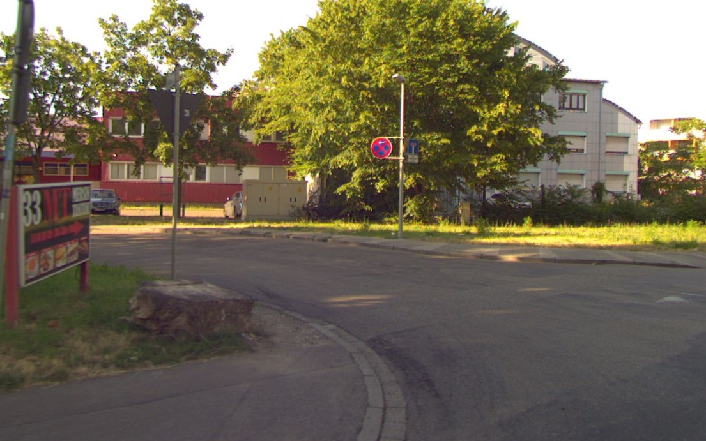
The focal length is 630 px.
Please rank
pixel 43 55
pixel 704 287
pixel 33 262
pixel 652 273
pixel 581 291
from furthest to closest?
pixel 43 55, pixel 652 273, pixel 704 287, pixel 581 291, pixel 33 262

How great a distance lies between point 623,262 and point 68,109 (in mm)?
21587

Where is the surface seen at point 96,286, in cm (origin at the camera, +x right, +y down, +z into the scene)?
(-304, 77, 724)

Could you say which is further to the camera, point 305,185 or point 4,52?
point 305,185

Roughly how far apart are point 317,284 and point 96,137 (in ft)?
66.7

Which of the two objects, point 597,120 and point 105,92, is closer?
point 105,92

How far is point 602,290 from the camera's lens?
10.3 m

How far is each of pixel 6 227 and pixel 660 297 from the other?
8733 millimetres

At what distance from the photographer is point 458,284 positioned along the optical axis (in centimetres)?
1080

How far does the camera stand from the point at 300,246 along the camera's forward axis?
54.6 ft

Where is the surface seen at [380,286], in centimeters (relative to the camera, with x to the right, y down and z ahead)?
(41, 100, 1038)

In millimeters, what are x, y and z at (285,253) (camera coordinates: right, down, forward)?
(-1622, 748, 15074)

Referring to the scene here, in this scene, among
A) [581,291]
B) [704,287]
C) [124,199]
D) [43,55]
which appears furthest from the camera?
[124,199]

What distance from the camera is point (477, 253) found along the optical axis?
15554 millimetres

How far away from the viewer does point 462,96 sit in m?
26.6

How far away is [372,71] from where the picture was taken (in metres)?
23.6

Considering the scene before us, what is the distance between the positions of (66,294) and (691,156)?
265 feet

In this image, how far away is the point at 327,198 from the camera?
3107 centimetres

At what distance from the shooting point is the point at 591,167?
184 feet

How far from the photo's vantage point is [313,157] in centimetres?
2920

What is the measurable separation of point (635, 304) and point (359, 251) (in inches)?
290

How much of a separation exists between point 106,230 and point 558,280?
1591 cm
